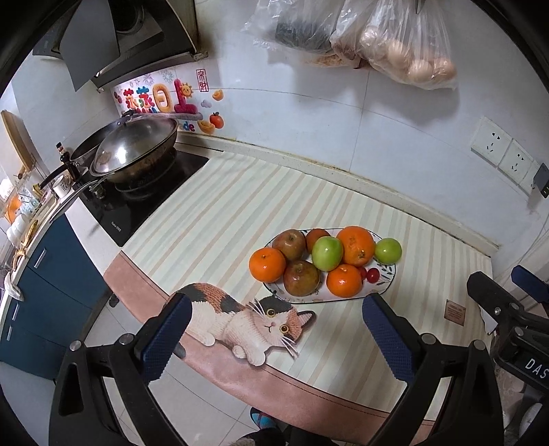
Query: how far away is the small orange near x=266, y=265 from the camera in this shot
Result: about 0.344 m
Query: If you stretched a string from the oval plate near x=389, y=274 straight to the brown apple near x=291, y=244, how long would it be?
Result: about 0.213 m
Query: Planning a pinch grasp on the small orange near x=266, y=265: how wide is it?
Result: about 0.063 m
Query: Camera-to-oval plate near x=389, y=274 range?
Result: about 0.376 m
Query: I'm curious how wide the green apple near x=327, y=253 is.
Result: about 0.055 m
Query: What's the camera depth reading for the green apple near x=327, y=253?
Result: about 0.339 m
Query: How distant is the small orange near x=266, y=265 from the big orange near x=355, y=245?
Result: about 0.160 m
